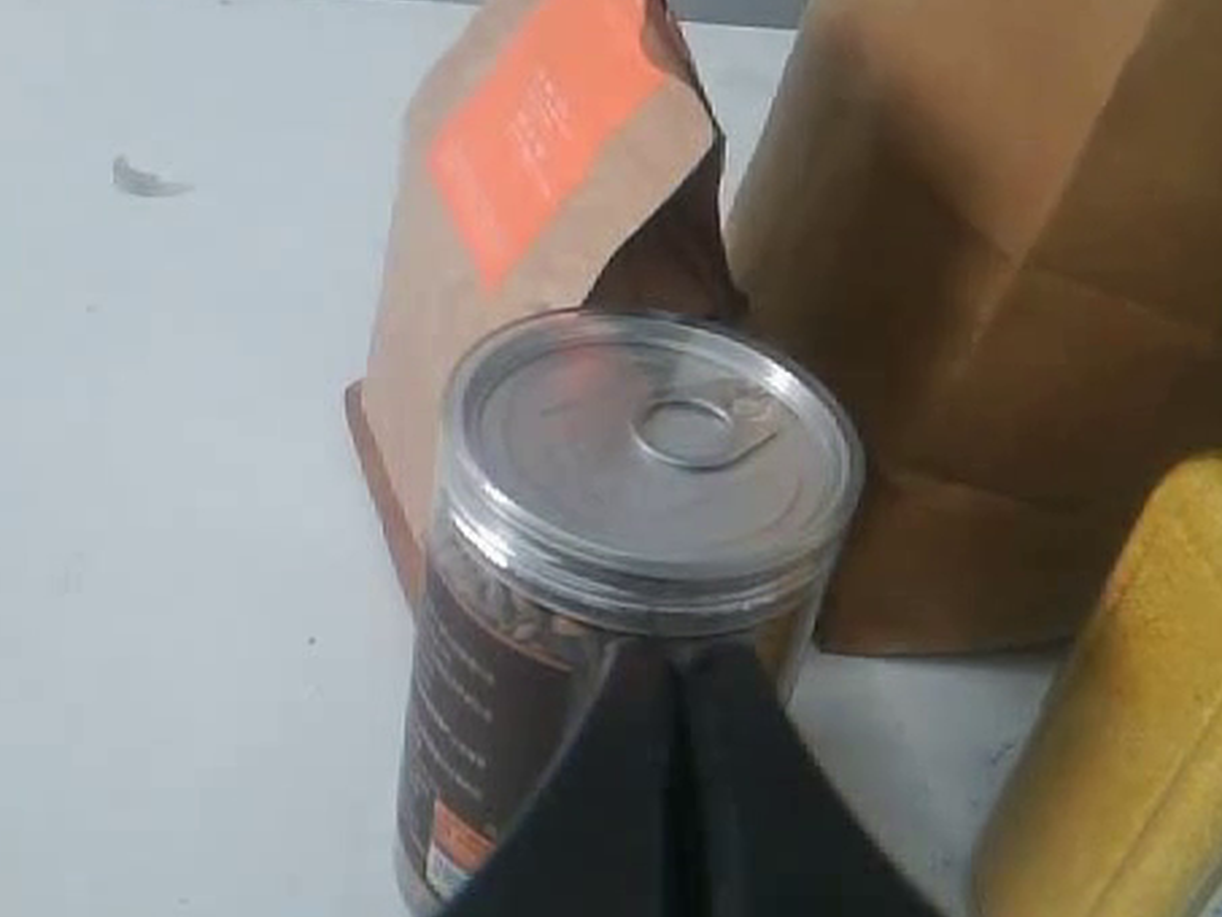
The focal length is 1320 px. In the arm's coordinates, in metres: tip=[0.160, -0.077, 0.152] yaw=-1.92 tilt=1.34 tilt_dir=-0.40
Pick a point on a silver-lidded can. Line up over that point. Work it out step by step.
Silver-lidded can: at (619, 524)
Where the gripper would land: below the picture
Offset right in the picture ≈ 0.000 m
Offset up in the picture ≈ 0.080 m
Picture right, in the arm's axes = (cos(yaw), sin(yaw)) = (cos(-1.92), sin(-1.92)) = (-0.342, -0.940)
Picture up, in the arm's axes = (-sin(yaw), cos(yaw)) = (0.940, -0.342)
Move = offset right * picture right + offset up * picture up = 0.000 * (-0.342, -0.940) + 0.080 * (0.940, -0.342) = (0.075, -0.027) m
Target = tip + move = (0.160, -0.077) + (0.075, -0.027) = (0.235, -0.104) m
Distance to move = sqrt(0.075^2 + (-0.027)^2) = 0.080 m
Lined up to begin with (within 0.02 m)? 0.080 >= 0.02, so no
